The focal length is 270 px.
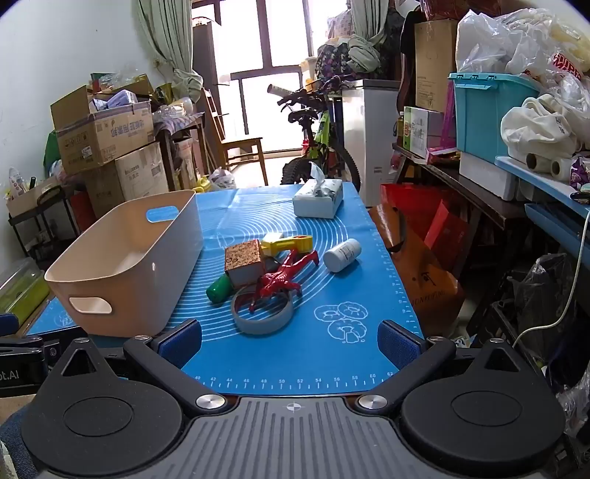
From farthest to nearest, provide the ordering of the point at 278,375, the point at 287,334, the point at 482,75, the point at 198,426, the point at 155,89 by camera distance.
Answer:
the point at 155,89 > the point at 482,75 > the point at 287,334 > the point at 278,375 > the point at 198,426

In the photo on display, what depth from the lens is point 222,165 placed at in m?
2.107

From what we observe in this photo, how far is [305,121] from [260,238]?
76.0 cm

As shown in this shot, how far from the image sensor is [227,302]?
392mm

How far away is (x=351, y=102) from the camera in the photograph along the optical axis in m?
1.614

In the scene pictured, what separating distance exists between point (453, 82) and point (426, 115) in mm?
230

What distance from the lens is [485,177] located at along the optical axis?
0.669 m

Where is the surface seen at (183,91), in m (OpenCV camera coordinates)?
(-0.811, -1.255, 1.641)

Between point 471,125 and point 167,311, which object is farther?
point 471,125

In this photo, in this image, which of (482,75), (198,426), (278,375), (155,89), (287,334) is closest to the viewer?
(198,426)

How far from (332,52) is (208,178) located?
144.7 cm

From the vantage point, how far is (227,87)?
8.096 ft

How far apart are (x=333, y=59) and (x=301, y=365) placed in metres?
2.287

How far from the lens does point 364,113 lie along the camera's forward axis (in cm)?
140.2

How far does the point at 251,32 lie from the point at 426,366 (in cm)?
359.8

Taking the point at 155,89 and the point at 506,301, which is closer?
the point at 506,301

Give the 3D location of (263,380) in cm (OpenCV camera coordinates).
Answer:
(-3.2, 13.0, 28.0)

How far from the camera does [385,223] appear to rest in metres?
0.837

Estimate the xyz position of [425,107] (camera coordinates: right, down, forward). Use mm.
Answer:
(575, -673, 970)

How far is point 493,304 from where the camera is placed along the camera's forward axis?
21.26 inches

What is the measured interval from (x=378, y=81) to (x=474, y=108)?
892 mm

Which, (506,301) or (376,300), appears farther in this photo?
(506,301)

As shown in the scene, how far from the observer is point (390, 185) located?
1218 millimetres
